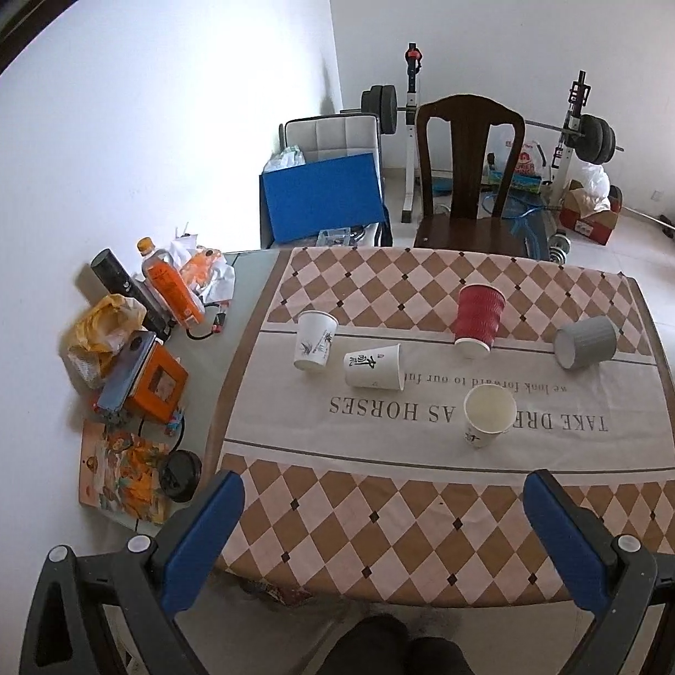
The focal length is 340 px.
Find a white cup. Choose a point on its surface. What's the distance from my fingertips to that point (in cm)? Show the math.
Where the fingertips would meet: at (381, 460), depth ≈ 13.1 cm
White cup: at (369, 368), depth ≈ 51.4 cm
Forward = object depth - fingertip depth = 51.4 - 13.1 = 38.3 cm
Right of the fingertips ≈ -2.0 cm
Down from the fingertips ≈ -4.1 cm
Total distance = √(forward² + right² + down²) = √(38.3² + (-2.0)² + (-4.1)²) = 38.6 cm
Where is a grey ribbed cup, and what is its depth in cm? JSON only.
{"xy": [582, 343], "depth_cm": 49.7}
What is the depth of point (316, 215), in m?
1.164
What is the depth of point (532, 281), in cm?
66.7
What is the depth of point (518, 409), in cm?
52.6
